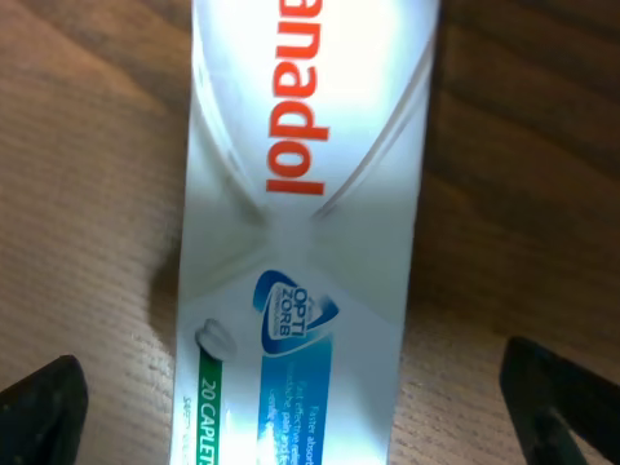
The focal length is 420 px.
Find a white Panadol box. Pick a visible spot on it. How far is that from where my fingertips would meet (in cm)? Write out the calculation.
Where the fingertips would meet: pixel (282, 384), depth ≈ 9.5 cm
White Panadol box: pixel (310, 66), depth ≈ 7.8 cm
Ahead = object depth - fingertip depth = 7.8 - 9.5 = -1.7 cm
Right of the fingertips ≈ 0.5 cm
Down from the fingertips ≈ -6.6 cm
Straight-line distance = sqrt(ahead^2 + right^2 + down^2) = sqrt((-1.7)^2 + 0.5^2 + (-6.6)^2) = 6.8 cm
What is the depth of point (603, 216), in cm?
9.9
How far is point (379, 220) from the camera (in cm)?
8.0
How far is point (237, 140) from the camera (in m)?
0.081
